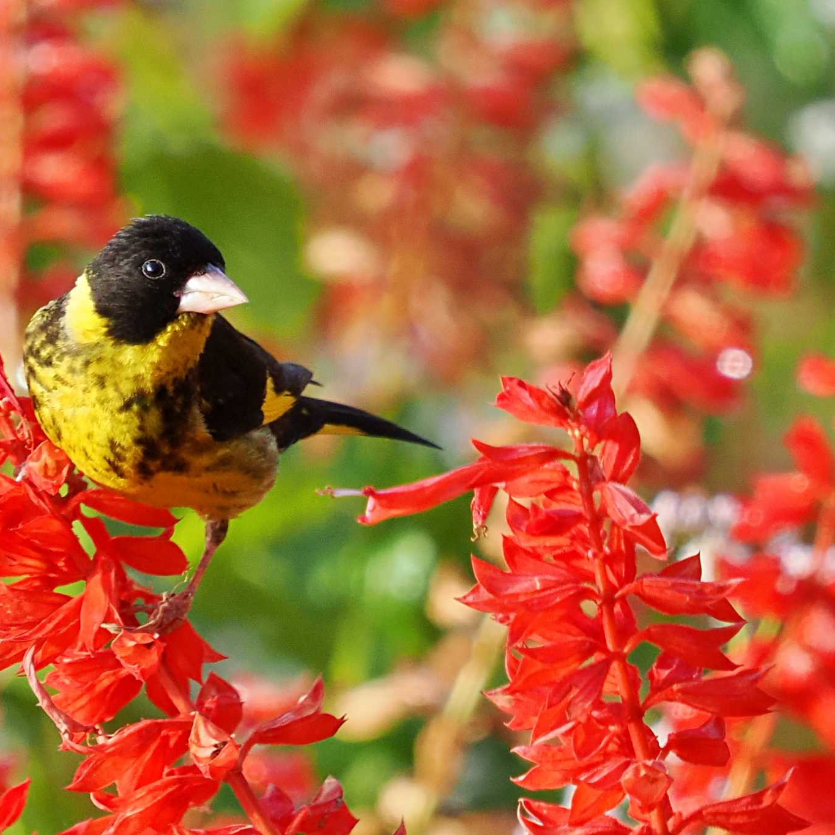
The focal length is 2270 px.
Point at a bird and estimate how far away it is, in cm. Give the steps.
Location: (174, 387)
Opposite edges: (84, 271), (260, 500)
Apparent size = √((260 - 84)² + (500 - 271)²) = 289 px
Physical size ≈ 5.7 cm
Distance = focal length · physical size / apparent size = 2270 · 5.7 / 289 = 44.8 cm
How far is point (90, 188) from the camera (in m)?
0.58
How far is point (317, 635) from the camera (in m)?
0.66
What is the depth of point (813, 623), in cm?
43.7
